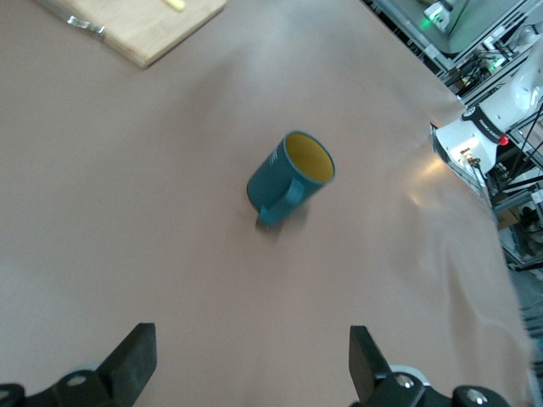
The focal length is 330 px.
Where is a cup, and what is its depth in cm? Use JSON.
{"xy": [291, 175], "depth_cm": 38.1}
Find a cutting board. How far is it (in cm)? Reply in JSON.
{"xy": [144, 29], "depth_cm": 48.0}
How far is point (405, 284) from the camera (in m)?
0.548
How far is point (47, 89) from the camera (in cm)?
36.1
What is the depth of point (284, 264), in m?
0.424
